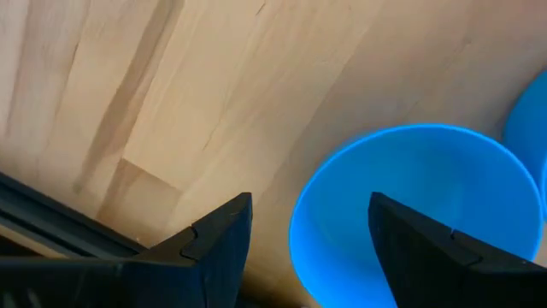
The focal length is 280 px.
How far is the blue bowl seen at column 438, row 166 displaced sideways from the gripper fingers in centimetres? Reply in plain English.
It's 9 centimetres right.
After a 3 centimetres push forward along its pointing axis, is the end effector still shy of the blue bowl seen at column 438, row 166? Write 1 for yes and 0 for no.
1
